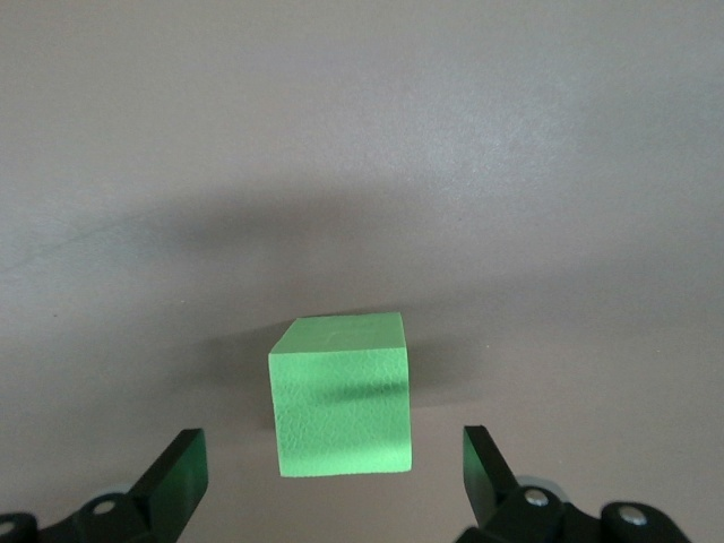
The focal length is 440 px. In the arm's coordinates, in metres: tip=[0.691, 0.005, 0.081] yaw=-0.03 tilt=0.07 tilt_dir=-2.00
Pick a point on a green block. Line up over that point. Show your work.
Green block: at (337, 368)
Going straight down, the gripper lands at: (341, 394)
Offset right in the picture ~ -0.002 m
Offset up in the picture ~ 0.012 m
Picture right, in the arm's axes = (cos(yaw), sin(yaw)) = (cos(-0.03), sin(-0.03)) = (1.000, -0.030)
Picture up, in the arm's axes = (-sin(yaw), cos(yaw)) = (0.030, 1.000)
Move = offset right * picture right + offset up * picture up = -0.002 * (1.000, -0.030) + 0.012 * (0.030, 1.000) = (-0.002, 0.012) m
Goal = tip + move = (0.691, 0.005) + (-0.002, 0.012) = (0.689, 0.017) m
Length of the move = sqrt((-0.002)**2 + 0.012**2) = 0.012 m
Lined up before the move (within 0.02 m)? 0.012 < 0.02, so yes
